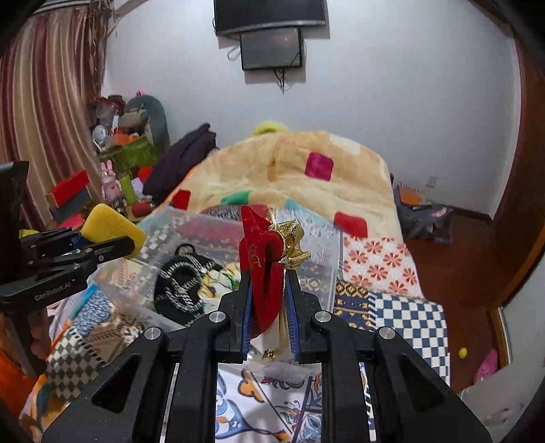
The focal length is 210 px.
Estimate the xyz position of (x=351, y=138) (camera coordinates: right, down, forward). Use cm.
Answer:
(59.1, -61.0, 129.2)

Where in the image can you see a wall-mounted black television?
(269,13)

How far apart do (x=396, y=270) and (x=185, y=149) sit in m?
0.881

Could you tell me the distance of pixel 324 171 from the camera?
62.7 centimetres

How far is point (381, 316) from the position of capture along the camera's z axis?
233 millimetres

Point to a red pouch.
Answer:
(260, 262)

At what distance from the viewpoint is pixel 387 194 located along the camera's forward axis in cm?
60.2

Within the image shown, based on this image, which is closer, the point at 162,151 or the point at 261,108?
the point at 261,108

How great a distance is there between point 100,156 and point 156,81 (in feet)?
2.597

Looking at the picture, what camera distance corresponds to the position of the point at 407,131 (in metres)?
1.116

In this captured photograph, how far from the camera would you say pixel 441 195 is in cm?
128.2

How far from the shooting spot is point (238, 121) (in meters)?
1.428

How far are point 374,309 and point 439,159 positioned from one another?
1589 mm

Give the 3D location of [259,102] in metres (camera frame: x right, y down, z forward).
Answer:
(-0.049, -0.871, 1.305)

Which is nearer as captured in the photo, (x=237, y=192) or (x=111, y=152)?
(x=237, y=192)

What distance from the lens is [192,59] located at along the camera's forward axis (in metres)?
1.160

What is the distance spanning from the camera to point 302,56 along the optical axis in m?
0.978

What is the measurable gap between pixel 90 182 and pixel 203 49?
1.415m

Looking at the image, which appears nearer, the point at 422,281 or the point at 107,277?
the point at 107,277
